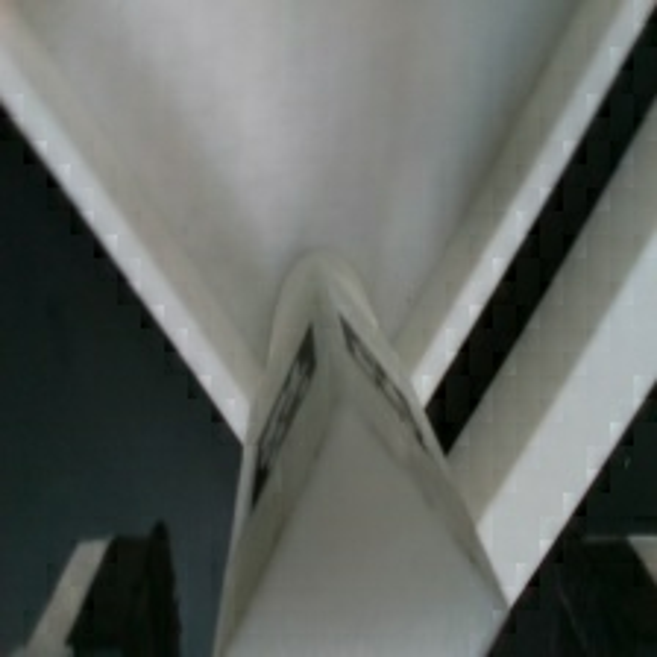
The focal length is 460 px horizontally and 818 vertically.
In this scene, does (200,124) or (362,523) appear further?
(200,124)

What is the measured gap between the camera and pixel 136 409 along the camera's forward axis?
0.158 metres

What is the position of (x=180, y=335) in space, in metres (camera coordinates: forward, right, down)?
(0.127, -0.042, 0.002)

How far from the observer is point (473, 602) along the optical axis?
6.9cm

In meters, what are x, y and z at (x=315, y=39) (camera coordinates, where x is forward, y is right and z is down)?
(0.144, -0.006, -0.049)

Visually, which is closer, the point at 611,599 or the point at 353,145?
the point at 611,599

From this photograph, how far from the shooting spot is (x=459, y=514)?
0.079 m

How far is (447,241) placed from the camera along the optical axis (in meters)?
0.154

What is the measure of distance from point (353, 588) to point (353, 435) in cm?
1.3

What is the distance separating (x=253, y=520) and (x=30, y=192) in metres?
0.115

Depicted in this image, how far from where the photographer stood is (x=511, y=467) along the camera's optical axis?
0.445 ft

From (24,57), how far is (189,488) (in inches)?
3.51

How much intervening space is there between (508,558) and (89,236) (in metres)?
0.142

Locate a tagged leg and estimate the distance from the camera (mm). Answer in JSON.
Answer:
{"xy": [338, 485], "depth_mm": 64}

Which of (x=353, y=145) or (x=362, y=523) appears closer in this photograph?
(x=362, y=523)

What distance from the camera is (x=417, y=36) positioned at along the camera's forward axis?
14.5 centimetres

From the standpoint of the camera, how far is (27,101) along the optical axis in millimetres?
119

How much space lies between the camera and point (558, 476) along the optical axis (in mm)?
136
